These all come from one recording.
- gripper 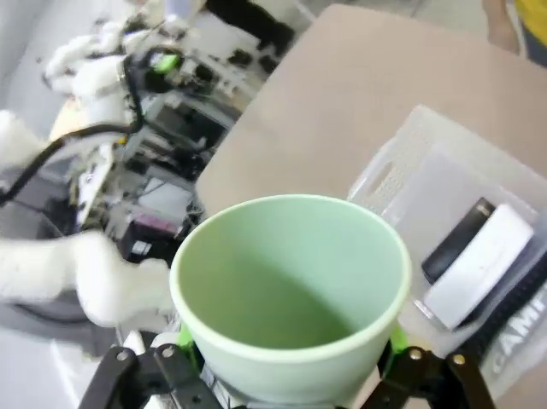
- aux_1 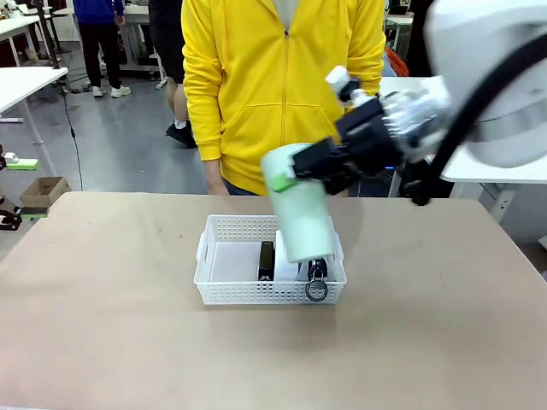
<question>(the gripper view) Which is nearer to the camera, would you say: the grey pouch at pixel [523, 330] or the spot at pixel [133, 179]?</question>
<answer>The grey pouch at pixel [523, 330].</answer>
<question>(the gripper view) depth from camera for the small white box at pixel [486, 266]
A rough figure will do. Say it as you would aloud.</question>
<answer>Two hundred forty-three millimetres.</answer>
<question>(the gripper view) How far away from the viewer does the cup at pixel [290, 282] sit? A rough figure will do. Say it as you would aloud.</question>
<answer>One hundred thirty-seven millimetres.</answer>
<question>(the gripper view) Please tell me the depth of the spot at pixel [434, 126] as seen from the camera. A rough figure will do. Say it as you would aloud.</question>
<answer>Three hundred forty-five millimetres.</answer>
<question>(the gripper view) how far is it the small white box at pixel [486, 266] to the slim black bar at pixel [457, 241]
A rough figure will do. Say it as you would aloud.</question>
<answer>Fifty millimetres.</answer>
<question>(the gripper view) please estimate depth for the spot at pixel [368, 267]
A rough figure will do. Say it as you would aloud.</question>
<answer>One hundred thirteen millimetres.</answer>
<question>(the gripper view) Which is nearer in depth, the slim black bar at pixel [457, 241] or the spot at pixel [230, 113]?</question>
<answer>The slim black bar at pixel [457, 241].</answer>
